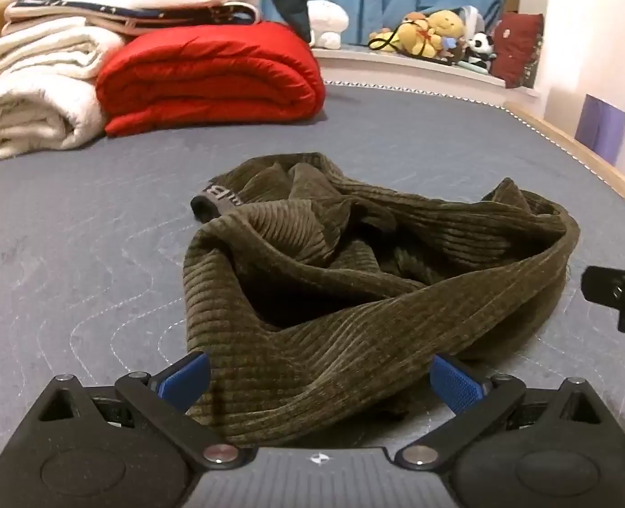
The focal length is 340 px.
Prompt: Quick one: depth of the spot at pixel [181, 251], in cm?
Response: 37.3

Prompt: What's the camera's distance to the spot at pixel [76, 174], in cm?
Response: 58.2

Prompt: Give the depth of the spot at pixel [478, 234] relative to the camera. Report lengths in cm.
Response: 28.3

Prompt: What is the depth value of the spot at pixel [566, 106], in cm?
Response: 110.8

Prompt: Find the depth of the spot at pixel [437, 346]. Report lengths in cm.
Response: 19.4

